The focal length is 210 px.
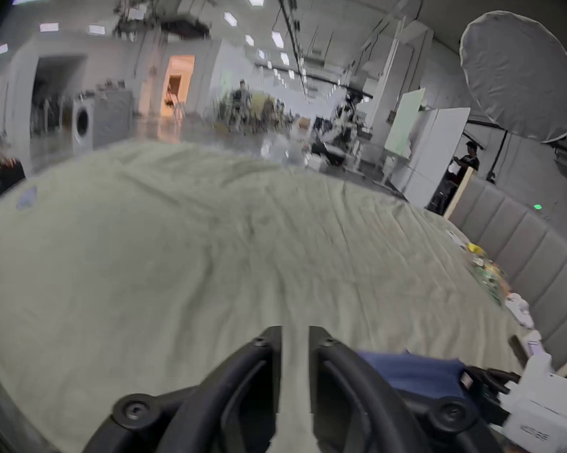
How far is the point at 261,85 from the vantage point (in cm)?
604.1

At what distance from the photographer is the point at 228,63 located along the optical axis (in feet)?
17.823

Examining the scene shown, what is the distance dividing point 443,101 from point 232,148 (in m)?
6.757

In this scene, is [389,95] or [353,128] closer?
[353,128]

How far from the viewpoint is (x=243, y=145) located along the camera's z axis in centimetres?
374.7

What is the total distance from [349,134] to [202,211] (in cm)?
410.5

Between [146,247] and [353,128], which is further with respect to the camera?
[353,128]

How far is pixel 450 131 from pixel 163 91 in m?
7.797

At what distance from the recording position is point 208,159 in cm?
79.3

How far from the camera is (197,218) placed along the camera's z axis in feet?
1.339

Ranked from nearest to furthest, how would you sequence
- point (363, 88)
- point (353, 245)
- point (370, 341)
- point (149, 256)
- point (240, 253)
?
1. point (370, 341)
2. point (149, 256)
3. point (240, 253)
4. point (353, 245)
5. point (363, 88)

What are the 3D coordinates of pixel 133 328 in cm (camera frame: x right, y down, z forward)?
(-17.7, 11.4, 18.1)

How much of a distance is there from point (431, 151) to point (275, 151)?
278.2 centimetres

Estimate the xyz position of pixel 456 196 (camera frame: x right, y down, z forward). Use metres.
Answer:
(1.095, -0.213, 1.006)

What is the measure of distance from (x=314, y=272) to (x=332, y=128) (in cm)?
416.1

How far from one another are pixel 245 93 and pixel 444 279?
6382 millimetres

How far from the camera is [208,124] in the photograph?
5.291m

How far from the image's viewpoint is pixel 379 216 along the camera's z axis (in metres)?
0.705

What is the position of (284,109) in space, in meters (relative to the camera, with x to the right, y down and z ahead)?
(-0.012, -3.893, 6.248)

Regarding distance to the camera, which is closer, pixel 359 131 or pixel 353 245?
pixel 353 245

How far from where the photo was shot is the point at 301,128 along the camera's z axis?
6.386 m

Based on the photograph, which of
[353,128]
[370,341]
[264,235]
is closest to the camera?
[370,341]

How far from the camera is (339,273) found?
1.220ft
